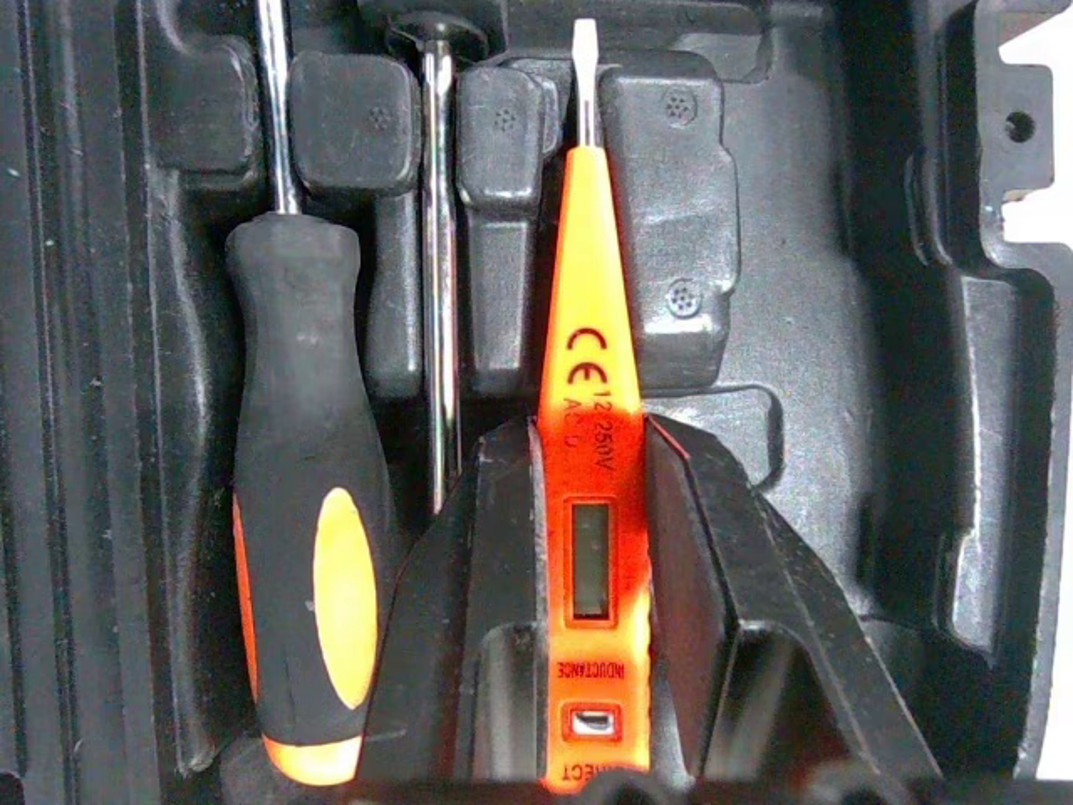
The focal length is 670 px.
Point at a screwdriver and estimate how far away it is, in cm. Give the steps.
Location: (590, 418)
Edge pixels: (538, 405), (639, 403)
Apparent span = sqrt((639 - 538)**2 + (405 - 403)**2) = 101 px
Physical span ~ 1.5 cm
Distance = focal length * physical span / apparent span = 670 * 1.5 / 101 = 10.0 cm
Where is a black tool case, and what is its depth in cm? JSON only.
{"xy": [862, 353], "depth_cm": 11.6}
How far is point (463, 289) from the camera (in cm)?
10.0
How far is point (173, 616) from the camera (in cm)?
9.0
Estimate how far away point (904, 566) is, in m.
0.12
